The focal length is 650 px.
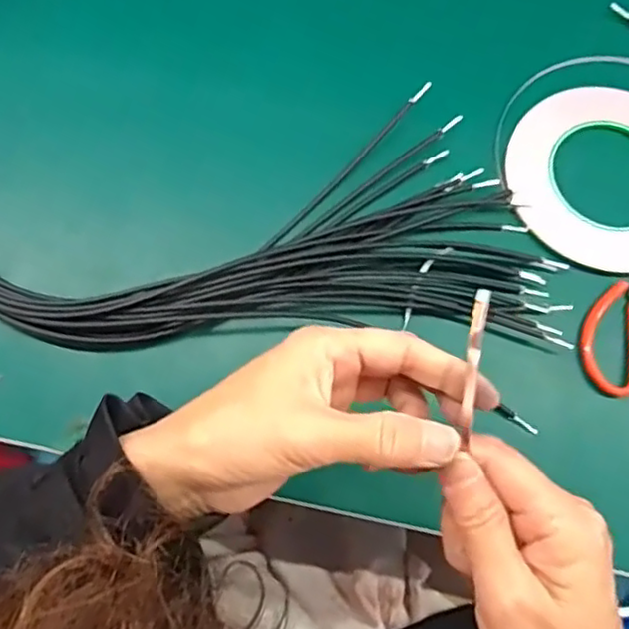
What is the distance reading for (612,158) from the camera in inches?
17.80

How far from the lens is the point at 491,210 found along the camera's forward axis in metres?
0.44

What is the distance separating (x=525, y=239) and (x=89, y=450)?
301 mm

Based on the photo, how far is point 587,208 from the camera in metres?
0.44

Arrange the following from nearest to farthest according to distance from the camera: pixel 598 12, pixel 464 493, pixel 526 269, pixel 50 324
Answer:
1. pixel 464 493
2. pixel 50 324
3. pixel 526 269
4. pixel 598 12

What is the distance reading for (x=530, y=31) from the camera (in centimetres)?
47.2

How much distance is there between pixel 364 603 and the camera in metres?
0.52

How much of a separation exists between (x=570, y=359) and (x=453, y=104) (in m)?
0.19

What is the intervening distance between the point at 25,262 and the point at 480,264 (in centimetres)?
30.0

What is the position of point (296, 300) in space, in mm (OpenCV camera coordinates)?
(-13, -10, 422)

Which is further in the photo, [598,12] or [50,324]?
[598,12]

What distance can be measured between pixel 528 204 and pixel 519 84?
0.304 ft

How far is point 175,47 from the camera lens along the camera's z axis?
471mm

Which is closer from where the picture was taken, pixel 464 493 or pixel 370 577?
pixel 464 493

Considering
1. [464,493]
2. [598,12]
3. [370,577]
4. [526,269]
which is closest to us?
[464,493]

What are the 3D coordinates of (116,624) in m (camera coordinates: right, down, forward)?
(-0.073, 0.113, 0.237)

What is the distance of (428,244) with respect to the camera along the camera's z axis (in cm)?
42.8

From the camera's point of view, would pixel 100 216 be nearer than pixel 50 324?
No

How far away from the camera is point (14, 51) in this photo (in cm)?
43.5

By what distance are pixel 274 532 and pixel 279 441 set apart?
1.234 feet

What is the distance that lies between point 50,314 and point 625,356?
357mm

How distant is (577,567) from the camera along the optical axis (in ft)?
0.84

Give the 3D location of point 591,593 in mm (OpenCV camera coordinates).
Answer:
(101, 102, 256)
